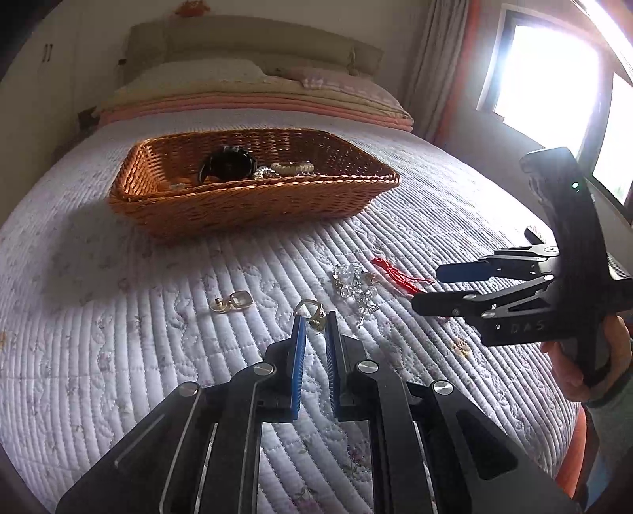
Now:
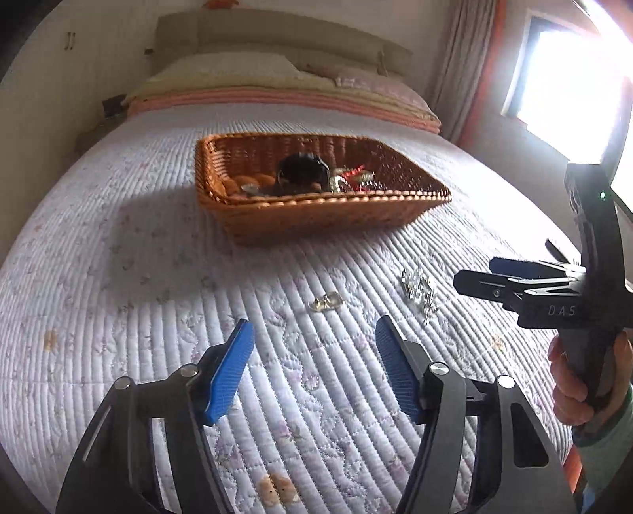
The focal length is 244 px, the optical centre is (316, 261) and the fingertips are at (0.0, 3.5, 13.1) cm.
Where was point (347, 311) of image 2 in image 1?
[257, 312]
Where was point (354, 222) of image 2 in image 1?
[283, 215]
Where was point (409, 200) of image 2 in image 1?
[340, 183]
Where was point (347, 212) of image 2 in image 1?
[267, 201]
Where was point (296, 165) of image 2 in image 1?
[220, 158]
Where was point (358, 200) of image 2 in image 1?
[272, 185]
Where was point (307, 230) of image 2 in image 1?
[229, 225]
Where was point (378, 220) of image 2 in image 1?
[313, 211]
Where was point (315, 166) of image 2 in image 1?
[242, 158]
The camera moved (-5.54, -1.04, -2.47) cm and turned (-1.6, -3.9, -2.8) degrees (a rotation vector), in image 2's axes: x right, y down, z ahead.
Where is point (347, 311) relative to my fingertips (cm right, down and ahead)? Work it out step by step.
In image 1: (257, 312)
Lens distortion: small
Corrected for the turn = (257, 312) rotated by (1.6, 3.9, 2.8) degrees = (272, 302)
Shift in x = 272 - 347 = -75 px
Pixels from centre = 272 - 316 = -44 px
Depth = (focal length * move right - pixels from centre * move ahead) / shift = (244 * (-5.54) - (-44) * (-2.47)) / (-75) = (-1351.76 - 108.68) / (-75) = -1460.44 / (-75) = 19.5 cm
Right of the camera: about 2.6 cm
Down from the camera: about 4.1 cm
From the fingertips = (right, down, depth) - fingertips = (2.6, 4.1, 19.5) - (0.0, 3.5, 13.1) = (2.6, 0.6, 6.4) cm
Would closing now pinch that exact spot? no
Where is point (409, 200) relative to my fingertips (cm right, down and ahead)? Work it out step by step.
In image 1: (340, 183)
Lens distortion: too large to triangulate
Depth: about 22.3 cm
Right of the camera: about 9.1 cm
Down from the camera: about -6.0 cm
From the fingertips = (right, down, depth) - fingertips = (9.1, -6.0, 22.3) - (0.0, 3.5, 13.1) = (9.1, -9.5, 9.2) cm
Would closing now pinch that exact spot? no
